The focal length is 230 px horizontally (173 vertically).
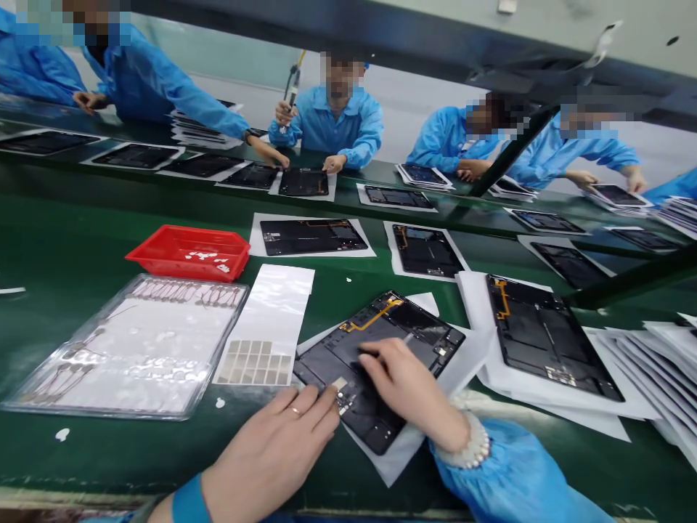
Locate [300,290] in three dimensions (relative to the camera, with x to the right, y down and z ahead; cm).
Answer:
(-8.2, 6.6, 38.3)

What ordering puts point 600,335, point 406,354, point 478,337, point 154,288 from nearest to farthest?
point 406,354, point 154,288, point 478,337, point 600,335

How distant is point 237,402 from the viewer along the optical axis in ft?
0.85

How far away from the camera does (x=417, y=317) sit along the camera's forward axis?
39.4cm

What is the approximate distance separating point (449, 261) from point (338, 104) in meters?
1.00

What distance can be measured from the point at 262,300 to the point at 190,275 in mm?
122

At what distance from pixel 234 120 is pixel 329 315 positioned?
0.90 meters

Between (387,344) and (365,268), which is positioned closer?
(387,344)

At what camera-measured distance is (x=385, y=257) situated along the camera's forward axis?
1.778 feet

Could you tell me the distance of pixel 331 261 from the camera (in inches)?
19.00

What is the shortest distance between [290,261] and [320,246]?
0.10 m

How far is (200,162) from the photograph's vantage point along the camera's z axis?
74.3 cm

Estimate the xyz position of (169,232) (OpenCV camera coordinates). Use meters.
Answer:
(-0.304, -0.065, 0.367)

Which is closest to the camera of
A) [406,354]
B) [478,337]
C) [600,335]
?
[406,354]

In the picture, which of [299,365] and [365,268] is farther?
[365,268]

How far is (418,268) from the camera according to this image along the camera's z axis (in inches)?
21.00

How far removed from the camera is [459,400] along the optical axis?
1.037 feet

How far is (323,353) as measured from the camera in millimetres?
320

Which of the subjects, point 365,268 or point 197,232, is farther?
point 365,268

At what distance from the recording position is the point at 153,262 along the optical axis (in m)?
0.32

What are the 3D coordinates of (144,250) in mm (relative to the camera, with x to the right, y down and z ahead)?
(-310, -22, 326)

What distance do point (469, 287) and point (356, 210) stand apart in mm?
449

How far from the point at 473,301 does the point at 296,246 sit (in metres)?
0.39
